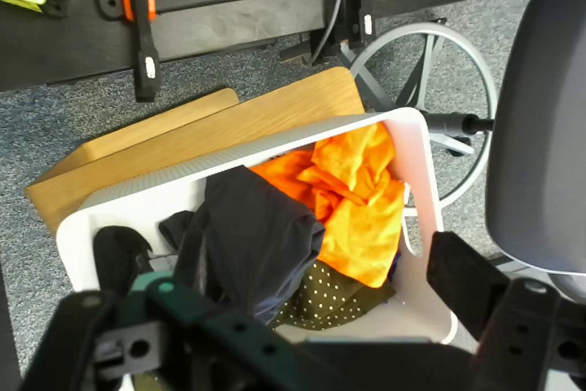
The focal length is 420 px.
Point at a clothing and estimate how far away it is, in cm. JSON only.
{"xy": [264, 231], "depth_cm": 44.9}
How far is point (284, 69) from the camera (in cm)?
130.8
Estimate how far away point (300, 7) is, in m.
0.465
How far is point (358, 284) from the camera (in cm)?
53.5
